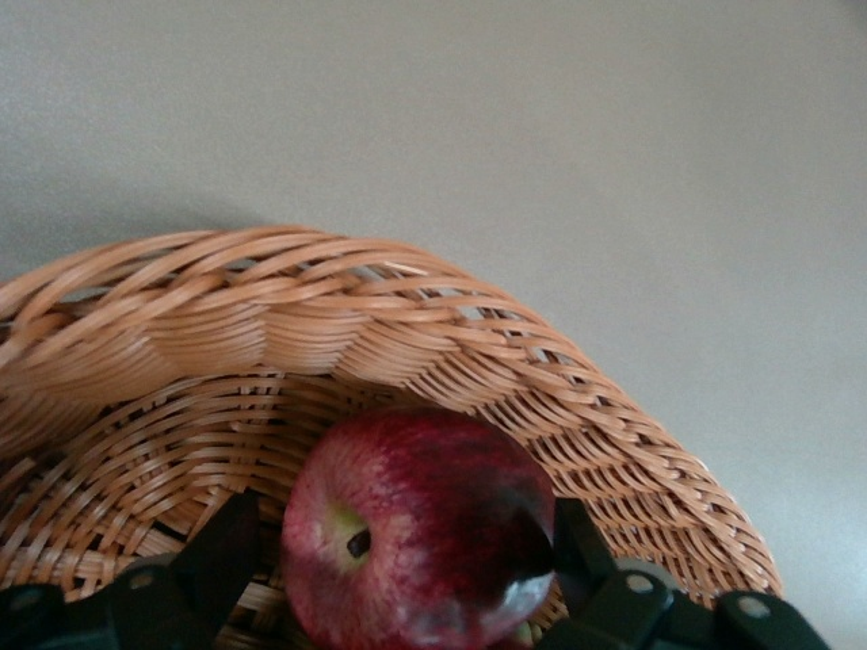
### How do I get my jaws over to the basket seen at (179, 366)? Need all three directions.
Left 5 centimetres, up 6 centimetres and back 3 centimetres

### What is the fingertip distance to the apple seen at (416, 535)?
Approximately 4 centimetres

